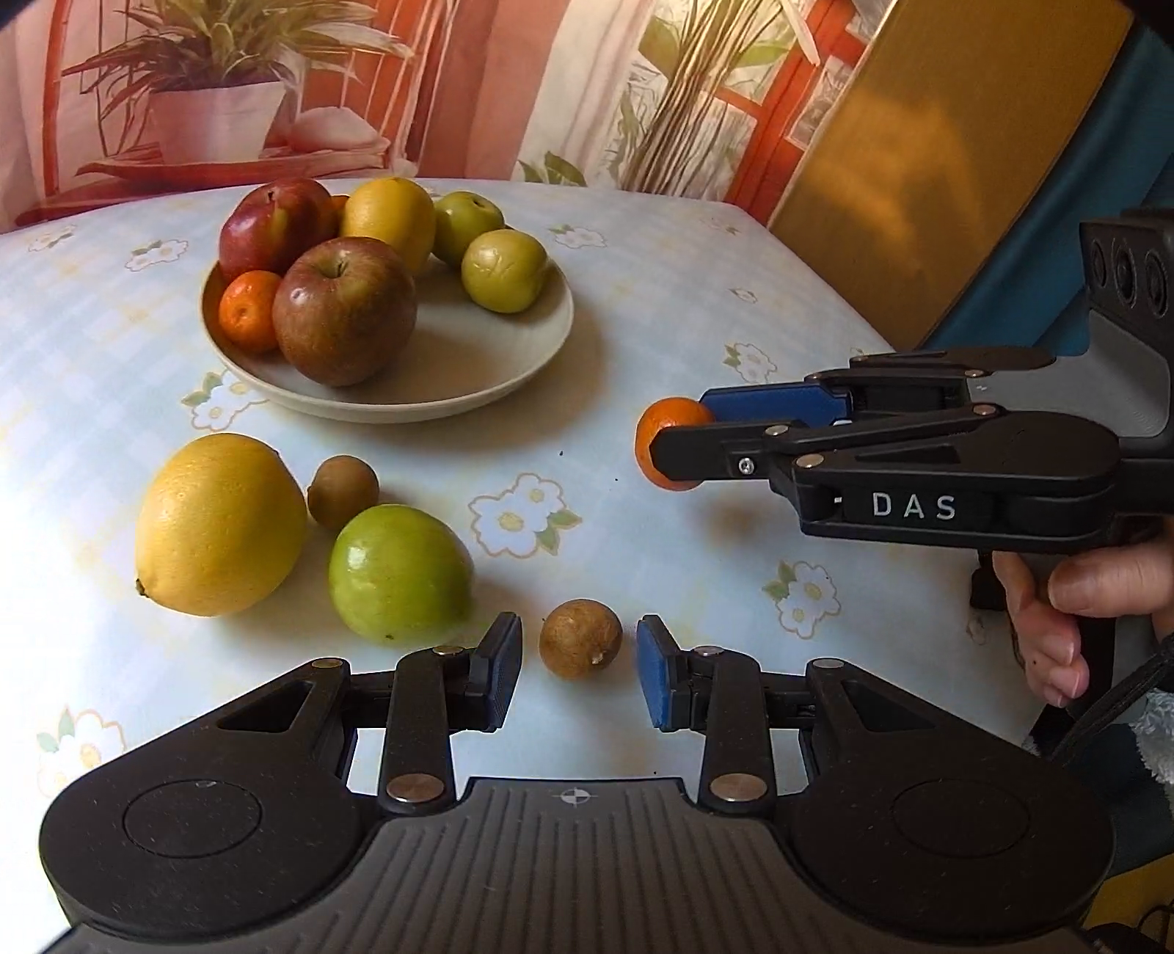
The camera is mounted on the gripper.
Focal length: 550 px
Operator: When you look at this photo, can you tell me which of the two, the kiwi at (580, 637) or the orange at (246, 303), is positioned farther away from the camera that took it?
Robot: the orange
Operator: Can I get the width of the kiwi at (580, 637) (mm)?
Robot: 26 mm
Operator: How far away does the beige plate at (467, 356) sit from the point where this was shot (mm)?
Robot: 262 mm
Operator: Estimate the true distance between the beige plate at (467, 356) and the kiwi at (580, 637). Give it in mm.
Robot: 163 mm
